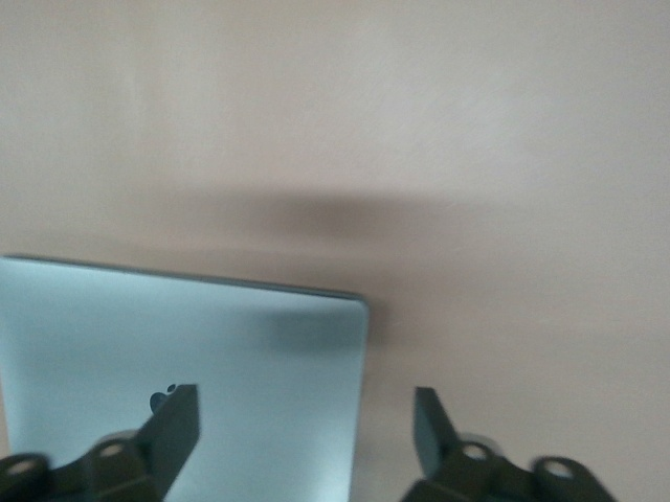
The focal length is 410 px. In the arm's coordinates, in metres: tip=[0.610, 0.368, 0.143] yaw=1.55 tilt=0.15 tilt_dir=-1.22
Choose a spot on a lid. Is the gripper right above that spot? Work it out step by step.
Lid: at (210, 345)
Where the gripper would land: (346, 305)
Gap right in the picture ≈ -0.106 m
Gap up in the picture ≈ -0.037 m
Picture right, in the arm's axes = (cos(yaw), sin(yaw)) = (cos(1.55), sin(1.55)) = (0.021, 1.000)
Picture up, in the arm's axes = (-sin(yaw), cos(yaw)) = (-1.000, 0.021)
Move = gap right * picture right + gap up * picture up = -0.106 * (0.021, 1.000) + (-0.037) * (-1.000, 0.021) = (0.035, -0.107) m
Goal = tip + move = (0.610, 0.368) + (0.035, -0.107) = (0.645, 0.261) m
Distance to move = sqrt(0.035^2 + (-0.107)^2) = 0.113 m
Lined up (within 0.02 m)? 0.113 >= 0.02, so no
